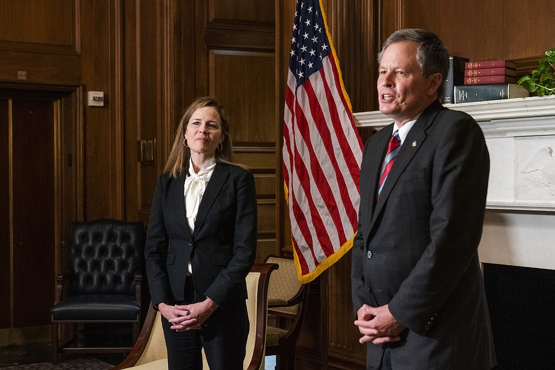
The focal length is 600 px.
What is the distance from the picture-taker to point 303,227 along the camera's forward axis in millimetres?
3918

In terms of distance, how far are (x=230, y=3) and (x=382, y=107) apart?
4.41 metres

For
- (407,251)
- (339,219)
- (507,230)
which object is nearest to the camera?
(407,251)

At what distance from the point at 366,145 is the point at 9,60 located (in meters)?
4.56

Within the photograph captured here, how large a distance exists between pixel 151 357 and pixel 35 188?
3.32 metres

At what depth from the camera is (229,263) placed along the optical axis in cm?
226

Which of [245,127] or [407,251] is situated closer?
[407,251]

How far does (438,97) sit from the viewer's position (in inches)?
69.1

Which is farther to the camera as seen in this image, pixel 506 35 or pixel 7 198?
pixel 7 198

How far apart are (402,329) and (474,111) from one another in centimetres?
166

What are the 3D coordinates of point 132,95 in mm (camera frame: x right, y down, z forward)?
(-1430, -879, 5918)

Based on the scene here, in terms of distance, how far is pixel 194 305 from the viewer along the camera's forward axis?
2172 mm

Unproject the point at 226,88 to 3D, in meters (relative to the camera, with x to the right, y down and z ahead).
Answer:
(-0.50, -0.94, 5.87)

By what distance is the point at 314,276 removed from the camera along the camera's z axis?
3871 millimetres

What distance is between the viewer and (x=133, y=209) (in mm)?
5973

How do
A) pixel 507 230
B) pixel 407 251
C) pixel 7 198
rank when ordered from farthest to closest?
1. pixel 7 198
2. pixel 507 230
3. pixel 407 251

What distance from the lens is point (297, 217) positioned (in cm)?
394

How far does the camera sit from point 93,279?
5.28m

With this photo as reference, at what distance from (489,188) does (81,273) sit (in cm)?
361

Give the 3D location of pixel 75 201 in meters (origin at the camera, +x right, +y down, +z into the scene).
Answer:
(-1.93, 0.16, 5.76)

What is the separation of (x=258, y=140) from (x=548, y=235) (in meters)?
3.46

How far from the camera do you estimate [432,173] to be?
1.62 m

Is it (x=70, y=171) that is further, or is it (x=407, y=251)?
(x=70, y=171)
